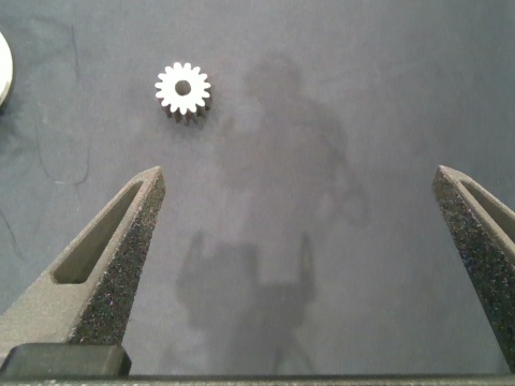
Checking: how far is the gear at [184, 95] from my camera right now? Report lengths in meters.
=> About 0.343 meters.
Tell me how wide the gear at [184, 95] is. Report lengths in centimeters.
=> I'd put it at 5.0 centimeters.
